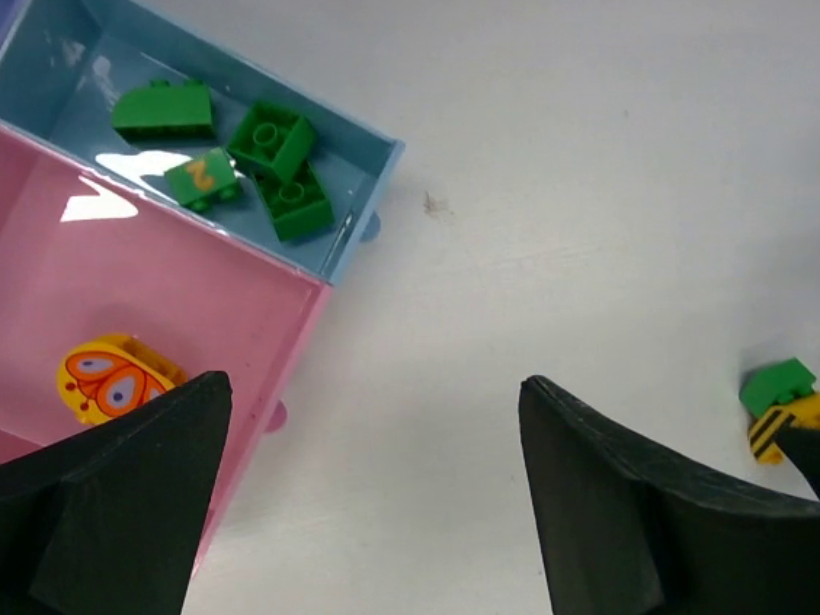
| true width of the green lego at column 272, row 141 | 4 cm |
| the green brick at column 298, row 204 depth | 30 cm |
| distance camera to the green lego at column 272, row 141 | 28 cm |
